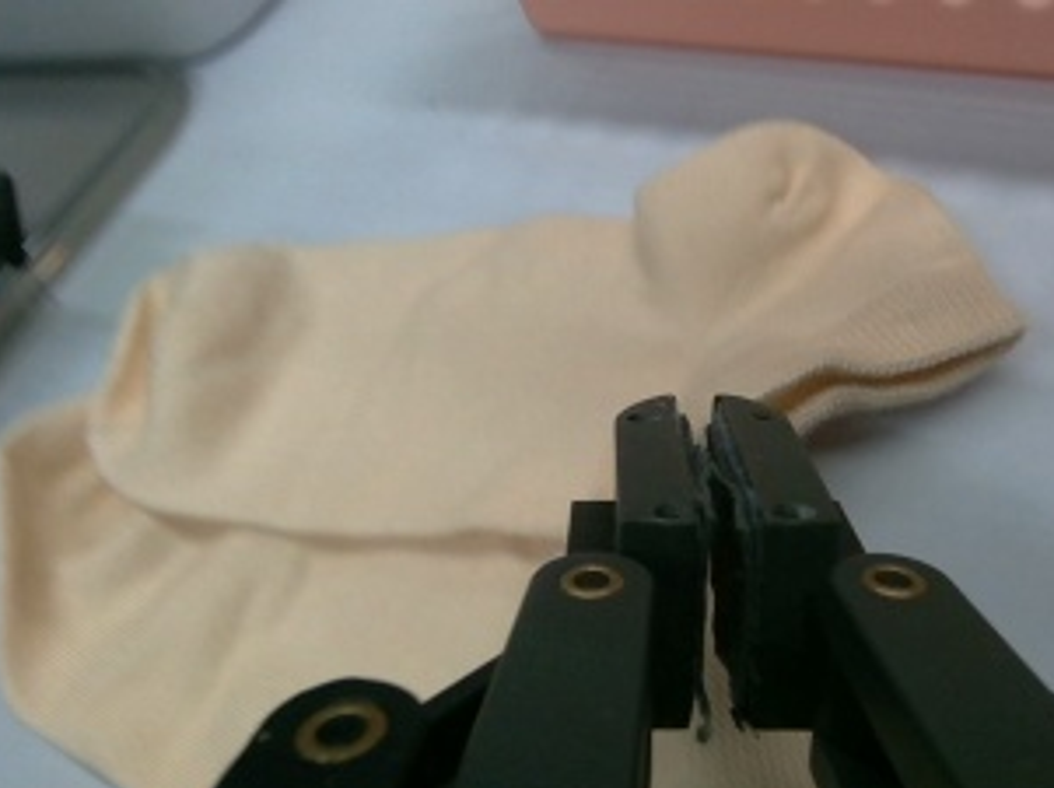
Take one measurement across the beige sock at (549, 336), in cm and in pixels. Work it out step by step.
Actual size ~ 18.5 cm
Edges: (2, 657), (860, 154)
Size in the image = sqrt((860 - 2)**2 + (657 - 154)**2) = 995 px
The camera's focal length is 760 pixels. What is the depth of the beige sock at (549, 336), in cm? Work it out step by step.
Depth = focal length * actual size / size in the image = 760 * 18.5 / 995 = 14.1 cm
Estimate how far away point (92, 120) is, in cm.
25.7
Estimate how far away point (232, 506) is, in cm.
14.6
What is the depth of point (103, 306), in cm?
20.8
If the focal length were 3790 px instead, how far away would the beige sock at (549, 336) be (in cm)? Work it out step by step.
Depth = focal length * actual size / size in the image = 3790 * 18.5 / 995 = 70.5 cm
